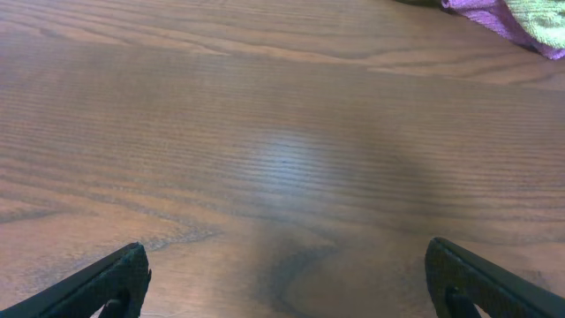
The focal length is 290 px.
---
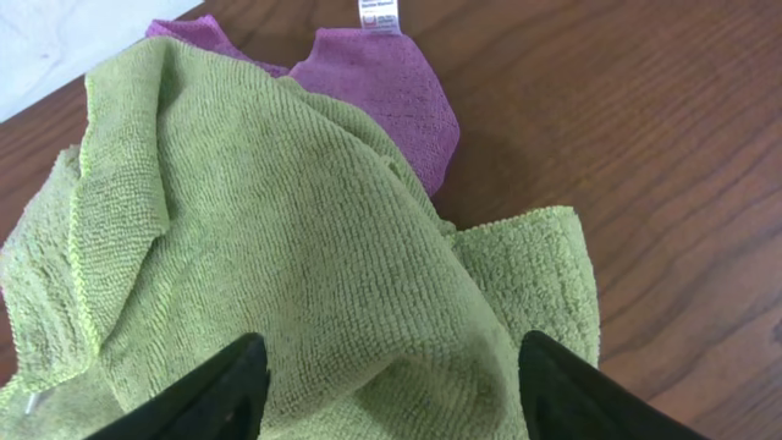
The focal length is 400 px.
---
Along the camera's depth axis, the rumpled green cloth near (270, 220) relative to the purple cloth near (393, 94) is closer.
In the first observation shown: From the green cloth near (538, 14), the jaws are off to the left as seen in the photo.
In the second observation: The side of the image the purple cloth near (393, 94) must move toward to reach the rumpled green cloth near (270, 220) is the left.
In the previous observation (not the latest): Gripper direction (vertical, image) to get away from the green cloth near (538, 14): down.
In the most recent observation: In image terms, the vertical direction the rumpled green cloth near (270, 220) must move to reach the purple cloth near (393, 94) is up.
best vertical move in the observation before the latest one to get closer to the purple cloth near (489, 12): up
